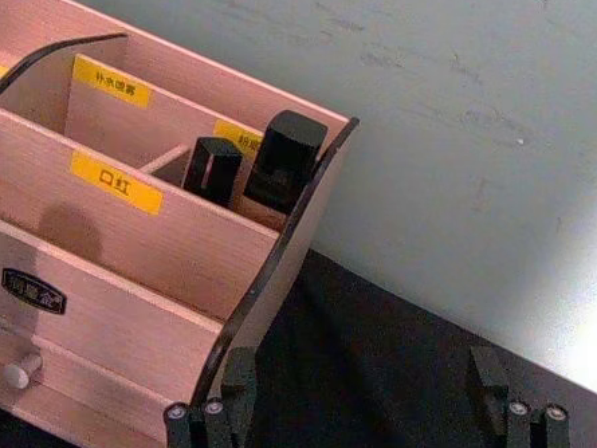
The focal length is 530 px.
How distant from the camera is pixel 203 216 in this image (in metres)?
0.259

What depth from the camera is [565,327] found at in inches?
16.29

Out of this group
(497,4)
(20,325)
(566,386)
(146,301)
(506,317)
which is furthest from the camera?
(506,317)

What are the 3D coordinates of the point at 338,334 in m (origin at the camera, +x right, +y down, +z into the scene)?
(0.028, 0.075, 0.363)

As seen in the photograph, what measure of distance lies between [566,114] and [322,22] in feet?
0.613

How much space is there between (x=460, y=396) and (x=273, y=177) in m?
0.203

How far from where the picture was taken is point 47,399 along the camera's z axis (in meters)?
0.259

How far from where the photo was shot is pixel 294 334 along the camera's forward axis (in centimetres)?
35.3

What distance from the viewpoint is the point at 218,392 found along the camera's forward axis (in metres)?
0.215

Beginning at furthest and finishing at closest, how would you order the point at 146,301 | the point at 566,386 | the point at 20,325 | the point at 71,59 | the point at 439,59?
the point at 566,386 > the point at 439,59 > the point at 71,59 > the point at 20,325 > the point at 146,301

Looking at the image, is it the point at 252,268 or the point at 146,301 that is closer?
the point at 146,301

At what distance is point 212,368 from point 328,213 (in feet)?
0.842

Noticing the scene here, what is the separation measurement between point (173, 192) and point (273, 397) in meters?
0.131

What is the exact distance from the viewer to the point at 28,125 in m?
0.268

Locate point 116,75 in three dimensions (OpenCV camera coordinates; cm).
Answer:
(-10.5, -8.6, 30.9)

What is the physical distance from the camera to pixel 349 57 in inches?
15.20

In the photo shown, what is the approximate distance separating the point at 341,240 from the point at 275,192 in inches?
7.55

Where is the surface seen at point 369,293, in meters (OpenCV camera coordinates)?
(0.056, 0.054, 0.415)

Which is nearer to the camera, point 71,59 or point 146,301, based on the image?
point 146,301

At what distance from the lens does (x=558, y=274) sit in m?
0.398

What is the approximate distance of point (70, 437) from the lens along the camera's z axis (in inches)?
9.84

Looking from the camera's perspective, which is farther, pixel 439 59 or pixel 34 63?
pixel 439 59

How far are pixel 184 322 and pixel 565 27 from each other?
0.300 meters
